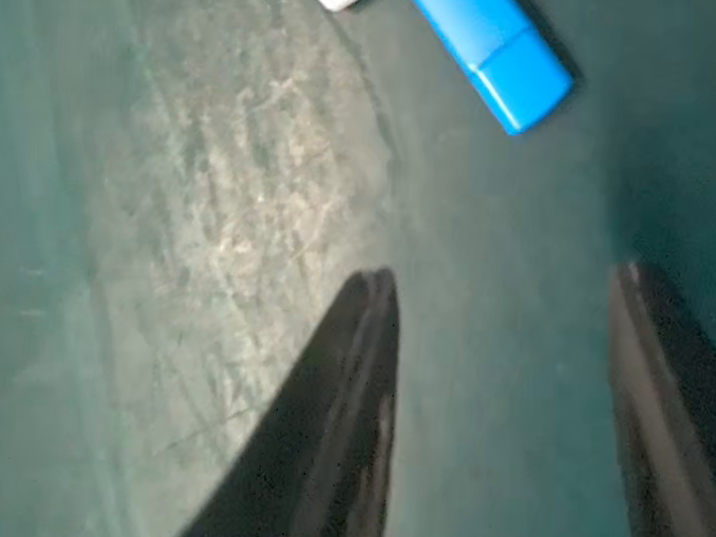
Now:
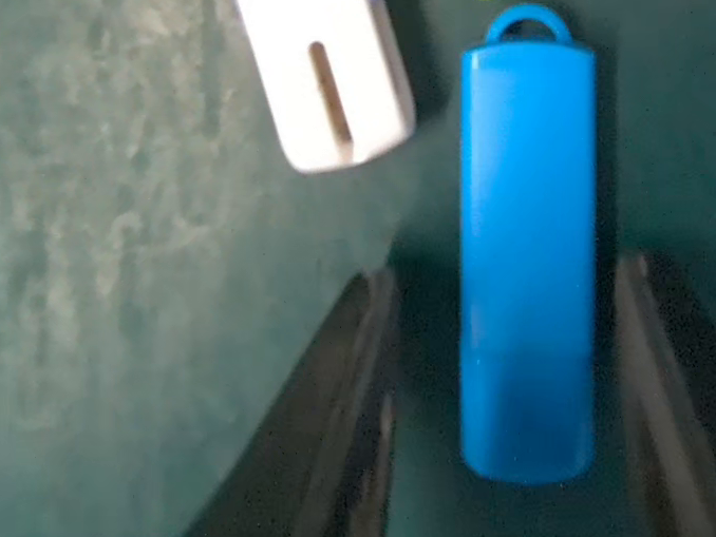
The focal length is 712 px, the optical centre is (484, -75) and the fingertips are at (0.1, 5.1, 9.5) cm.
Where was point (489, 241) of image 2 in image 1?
[439, 6]
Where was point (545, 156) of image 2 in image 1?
out of view
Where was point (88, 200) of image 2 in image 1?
[219, 92]
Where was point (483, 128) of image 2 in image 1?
out of view
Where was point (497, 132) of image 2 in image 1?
out of view
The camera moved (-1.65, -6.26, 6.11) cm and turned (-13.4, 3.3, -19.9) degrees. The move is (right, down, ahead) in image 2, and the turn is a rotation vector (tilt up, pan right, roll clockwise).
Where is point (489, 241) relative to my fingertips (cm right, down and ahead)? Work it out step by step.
Same point in image 1: (439, 6)
Lens distortion: small
Corrected for the turn = (439, 6) rotated by (13.4, -3.3, 19.9) degrees = (402, -186)
Parallax in y = -186 - 241 = -427 px
Pixels from centre = -186 - (-75) = -111 px
Depth = (focal length * move down - pixels from centre * move ahead) / parallax = (712 * (-6.26) - (-111) * 6.11) / (-427) = (-4457.12 - (-678.21)) / (-427) = -3778.91 / (-427) = 8.8 cm
Right of the camera ~ 0.1 cm
Down from the camera ~ 3.7 cm
From the fingertips = (right, down, depth) - fingertips = (0.1, 3.7, 8.8) - (0.1, 5.1, 9.5) = (0.0, -1.4, -0.7) cm
Between the fingers? maybe
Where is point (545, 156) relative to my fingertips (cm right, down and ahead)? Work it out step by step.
Same point in image 1: out of view, so can't triangulate
Estimated depth ~ 8.9 cm
Right of the camera ~ 0.8 cm
Down from the camera ~ 2.7 cm
From the fingertips = (right, down, depth) - fingertips = (0.8, 2.7, 8.9) - (0.1, 5.1, 9.5) = (0.7, -2.4, -0.6) cm
Between the fingers? no
